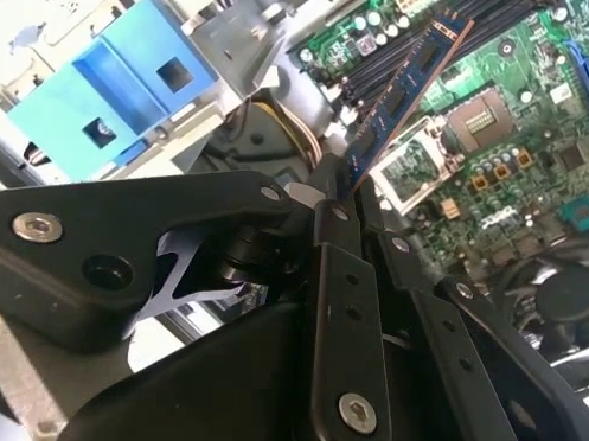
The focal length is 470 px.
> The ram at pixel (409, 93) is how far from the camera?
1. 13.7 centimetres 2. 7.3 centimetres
1
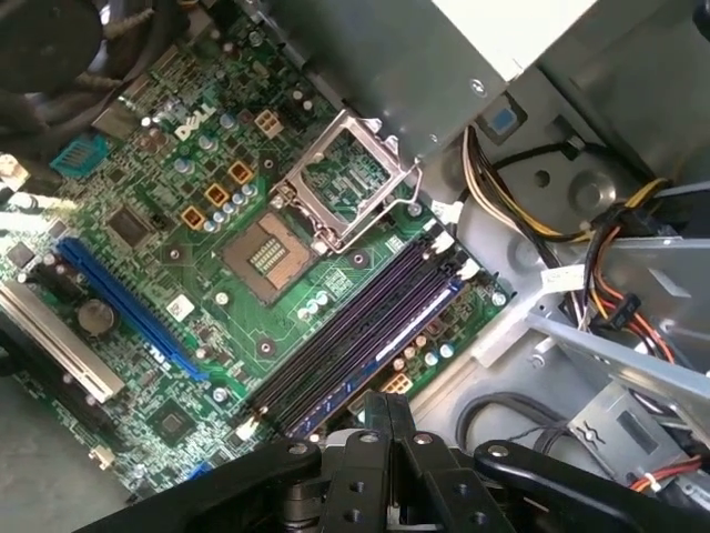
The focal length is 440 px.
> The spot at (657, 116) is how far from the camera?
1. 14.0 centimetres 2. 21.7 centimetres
2
